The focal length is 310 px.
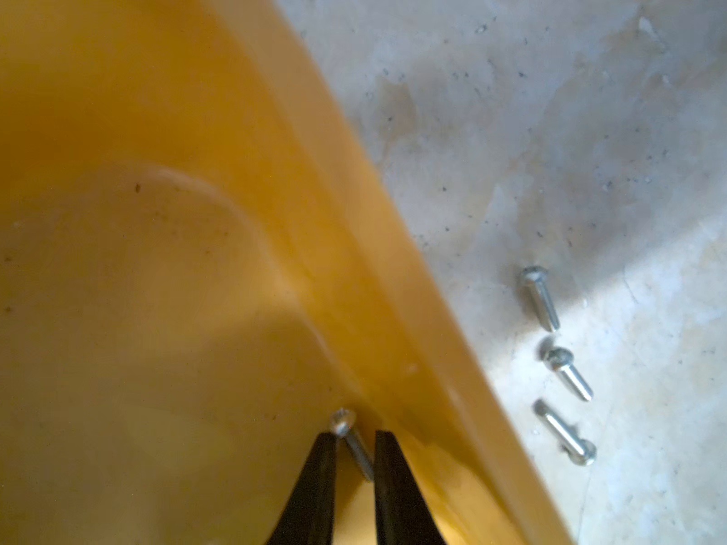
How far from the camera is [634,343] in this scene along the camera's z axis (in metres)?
0.11

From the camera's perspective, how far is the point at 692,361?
11.7 cm

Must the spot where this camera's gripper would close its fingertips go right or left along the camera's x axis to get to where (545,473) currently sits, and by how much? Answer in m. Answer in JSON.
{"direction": "right", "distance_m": 0.063}

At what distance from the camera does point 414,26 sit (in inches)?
3.77

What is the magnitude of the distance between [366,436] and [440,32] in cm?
12.1

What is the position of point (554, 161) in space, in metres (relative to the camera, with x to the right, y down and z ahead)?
(0.066, -0.036, 0.105)

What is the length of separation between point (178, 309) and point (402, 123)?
0.08m

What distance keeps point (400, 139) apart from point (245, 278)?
0.06m

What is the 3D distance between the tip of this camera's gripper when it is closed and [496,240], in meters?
0.07

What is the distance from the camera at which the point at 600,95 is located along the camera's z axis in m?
0.11

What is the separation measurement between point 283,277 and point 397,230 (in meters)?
0.04

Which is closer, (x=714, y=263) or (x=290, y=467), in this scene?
(x=290, y=467)

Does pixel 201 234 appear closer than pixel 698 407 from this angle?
Yes

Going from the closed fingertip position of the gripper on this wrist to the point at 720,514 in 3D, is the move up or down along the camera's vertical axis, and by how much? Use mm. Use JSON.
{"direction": "down", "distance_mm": 41}

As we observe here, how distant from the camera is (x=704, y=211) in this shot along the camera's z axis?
0.12 m

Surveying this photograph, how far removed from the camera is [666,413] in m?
0.12

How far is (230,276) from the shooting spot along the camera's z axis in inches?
3.38

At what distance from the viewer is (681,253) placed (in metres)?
0.12

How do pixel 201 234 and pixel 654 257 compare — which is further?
pixel 654 257

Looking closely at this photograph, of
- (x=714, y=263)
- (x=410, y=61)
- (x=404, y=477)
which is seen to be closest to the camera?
(x=404, y=477)

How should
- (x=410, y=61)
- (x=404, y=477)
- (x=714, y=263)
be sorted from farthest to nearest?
(x=714, y=263) → (x=410, y=61) → (x=404, y=477)

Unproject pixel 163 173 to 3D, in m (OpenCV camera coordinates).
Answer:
(-0.054, -0.025, 0.083)

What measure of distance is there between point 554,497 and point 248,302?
0.12 metres

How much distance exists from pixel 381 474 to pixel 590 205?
10.8cm

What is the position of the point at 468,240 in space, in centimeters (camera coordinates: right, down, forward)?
(3.4, -1.0, 10.0)

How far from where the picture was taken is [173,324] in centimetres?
8.4

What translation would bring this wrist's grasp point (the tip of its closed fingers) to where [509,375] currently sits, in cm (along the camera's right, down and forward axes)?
(4.8, -1.7, 0.8)
